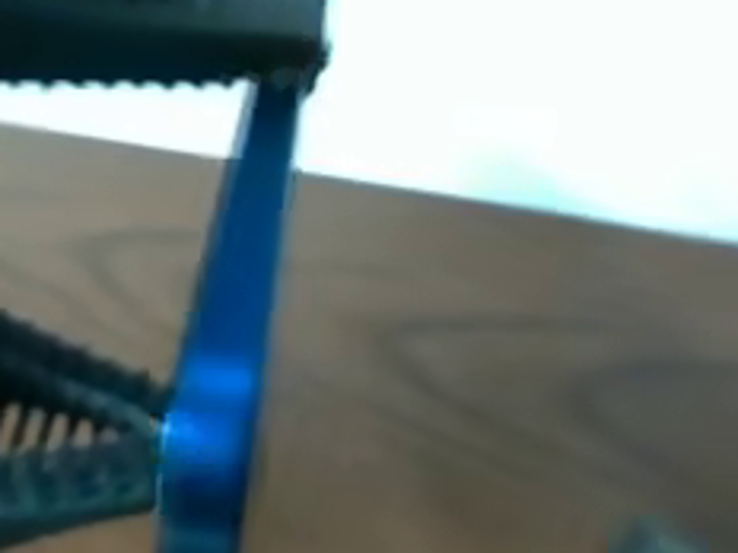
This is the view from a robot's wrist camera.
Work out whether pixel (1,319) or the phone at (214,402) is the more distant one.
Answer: Pixel (1,319).
